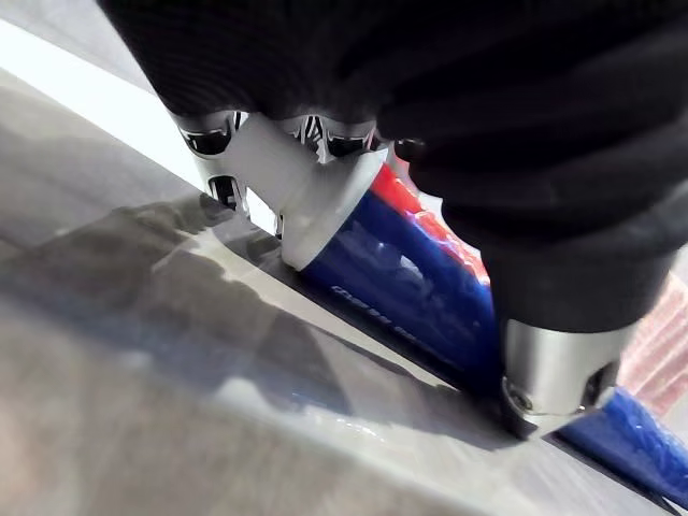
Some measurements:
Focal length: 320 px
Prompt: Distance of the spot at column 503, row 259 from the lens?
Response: 7.0 cm.

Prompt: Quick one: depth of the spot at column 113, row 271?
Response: 7.0 cm.

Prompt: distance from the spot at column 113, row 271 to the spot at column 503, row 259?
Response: 8.5 cm.

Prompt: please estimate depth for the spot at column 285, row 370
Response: 7.7 cm.

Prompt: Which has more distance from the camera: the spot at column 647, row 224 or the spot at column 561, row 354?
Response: The spot at column 561, row 354.

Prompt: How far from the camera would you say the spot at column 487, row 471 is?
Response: 8.9 cm.

